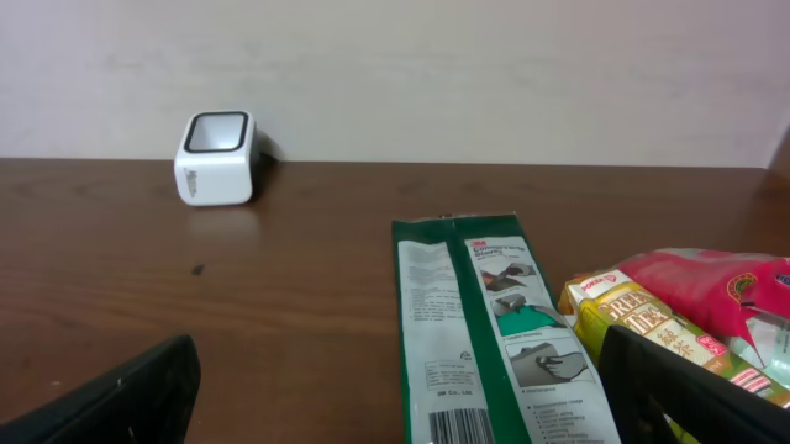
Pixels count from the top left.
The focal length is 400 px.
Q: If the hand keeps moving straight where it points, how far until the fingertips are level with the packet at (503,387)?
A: 121 mm
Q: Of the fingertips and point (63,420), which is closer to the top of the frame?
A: the fingertips
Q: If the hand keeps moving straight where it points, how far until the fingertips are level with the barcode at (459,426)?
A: 95 mm
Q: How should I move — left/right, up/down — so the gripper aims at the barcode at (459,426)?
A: right: 41 mm, down: 141 mm
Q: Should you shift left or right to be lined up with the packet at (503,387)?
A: right
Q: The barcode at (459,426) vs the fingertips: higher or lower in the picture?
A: lower
